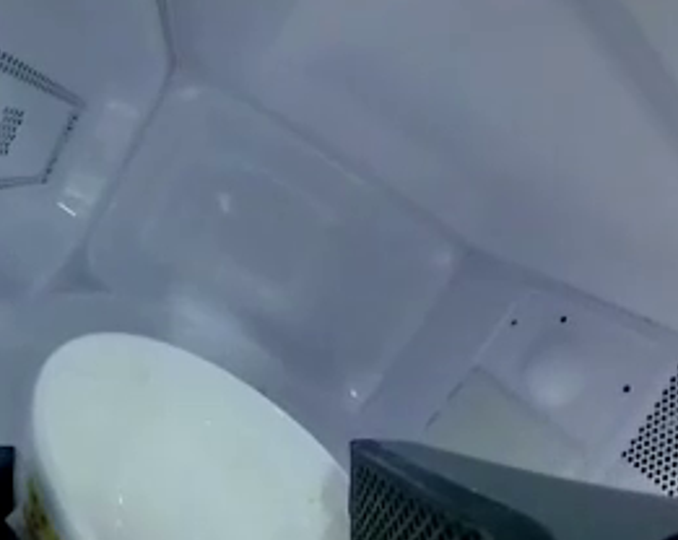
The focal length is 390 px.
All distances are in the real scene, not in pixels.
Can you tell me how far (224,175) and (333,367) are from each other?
17.9 cm

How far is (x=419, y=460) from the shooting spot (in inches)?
3.09

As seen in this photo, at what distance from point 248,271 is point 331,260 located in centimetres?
6.5

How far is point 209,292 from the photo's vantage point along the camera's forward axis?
0.896 feet

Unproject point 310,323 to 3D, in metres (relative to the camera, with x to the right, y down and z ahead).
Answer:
(-0.021, 0.042, 0.313)

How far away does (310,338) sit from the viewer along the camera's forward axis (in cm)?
31.6

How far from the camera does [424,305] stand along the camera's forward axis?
347mm

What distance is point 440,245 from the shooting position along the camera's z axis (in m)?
0.339

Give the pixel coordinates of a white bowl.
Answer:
[203,489]

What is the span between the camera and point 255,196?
27.3 cm

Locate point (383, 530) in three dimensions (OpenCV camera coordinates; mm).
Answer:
(13, 56, 81)

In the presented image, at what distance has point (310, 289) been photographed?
307 mm

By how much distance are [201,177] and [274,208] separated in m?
0.057

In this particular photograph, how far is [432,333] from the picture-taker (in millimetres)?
340
